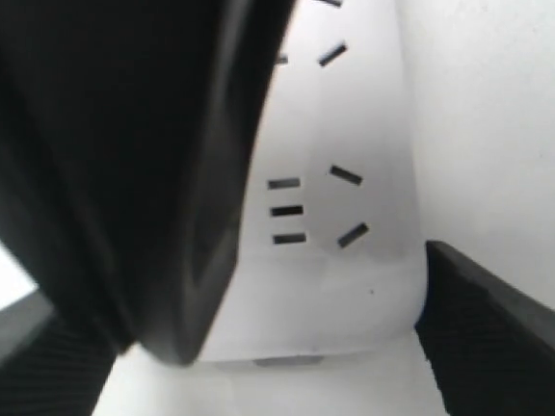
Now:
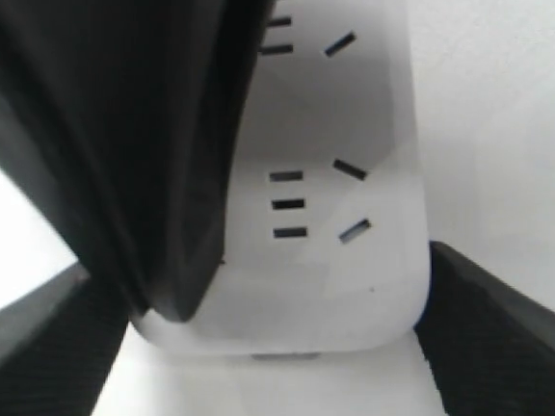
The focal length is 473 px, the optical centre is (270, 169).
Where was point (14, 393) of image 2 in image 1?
on the gripper
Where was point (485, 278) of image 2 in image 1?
on the gripper
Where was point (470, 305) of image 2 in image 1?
on the gripper
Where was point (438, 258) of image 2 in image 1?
on the gripper
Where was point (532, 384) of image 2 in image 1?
on the gripper
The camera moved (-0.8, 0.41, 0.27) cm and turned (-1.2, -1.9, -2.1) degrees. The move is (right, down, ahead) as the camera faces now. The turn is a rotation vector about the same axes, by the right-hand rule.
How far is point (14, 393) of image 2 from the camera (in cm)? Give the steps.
Same point in image 1: it moves with the camera, so can't triangulate
Depth ≈ 6.9 cm
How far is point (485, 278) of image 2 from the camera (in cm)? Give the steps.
Same point in image 1: it moves with the camera, so can't triangulate
Depth ≈ 9.6 cm
